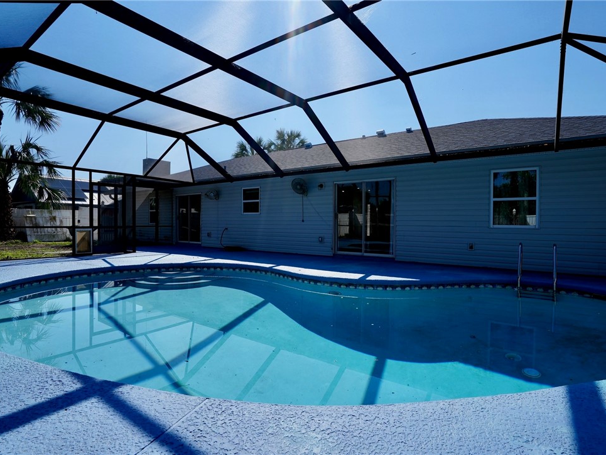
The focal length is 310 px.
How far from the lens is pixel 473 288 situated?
563 cm

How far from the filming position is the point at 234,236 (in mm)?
11601

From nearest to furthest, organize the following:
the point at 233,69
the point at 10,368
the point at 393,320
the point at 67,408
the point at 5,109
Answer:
the point at 67,408 < the point at 10,368 < the point at 393,320 < the point at 233,69 < the point at 5,109

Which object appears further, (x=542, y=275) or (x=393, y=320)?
(x=542, y=275)

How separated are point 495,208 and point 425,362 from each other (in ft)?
17.0

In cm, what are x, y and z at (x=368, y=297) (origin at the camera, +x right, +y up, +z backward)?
(117, -125, -550)

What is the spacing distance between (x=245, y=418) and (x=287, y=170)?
840 centimetres

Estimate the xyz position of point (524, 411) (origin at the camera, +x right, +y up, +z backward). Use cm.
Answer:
(117, -97, -161)

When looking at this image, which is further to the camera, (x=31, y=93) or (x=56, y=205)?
(x=56, y=205)

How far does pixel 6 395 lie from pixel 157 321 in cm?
280

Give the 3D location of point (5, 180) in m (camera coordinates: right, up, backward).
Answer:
(-11.44, 1.83, -12.37)

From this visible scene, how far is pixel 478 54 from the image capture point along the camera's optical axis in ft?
16.0

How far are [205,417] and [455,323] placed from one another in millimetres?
3803

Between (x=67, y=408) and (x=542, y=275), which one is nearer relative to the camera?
(x=67, y=408)

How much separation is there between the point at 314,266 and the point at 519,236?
15.1 ft

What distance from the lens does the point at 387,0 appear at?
13.3 feet

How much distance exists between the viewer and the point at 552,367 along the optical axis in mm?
3020

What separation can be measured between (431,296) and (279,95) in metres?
4.84

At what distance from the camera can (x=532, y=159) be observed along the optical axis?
21.4 ft

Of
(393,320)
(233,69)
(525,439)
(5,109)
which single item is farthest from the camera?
(5,109)

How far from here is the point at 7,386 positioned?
1.97m

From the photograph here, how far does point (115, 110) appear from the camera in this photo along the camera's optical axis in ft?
24.0

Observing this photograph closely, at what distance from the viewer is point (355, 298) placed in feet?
18.1
